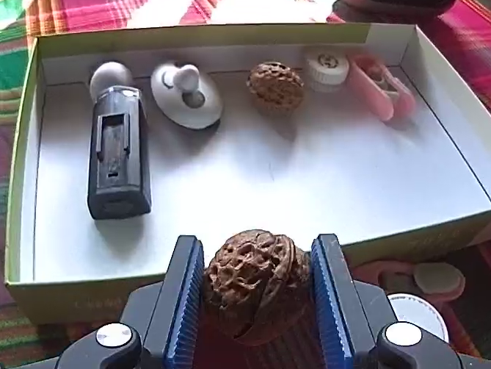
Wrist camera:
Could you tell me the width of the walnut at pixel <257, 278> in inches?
1.1 inches.
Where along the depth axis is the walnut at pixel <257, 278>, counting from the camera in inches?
4.1 inches.
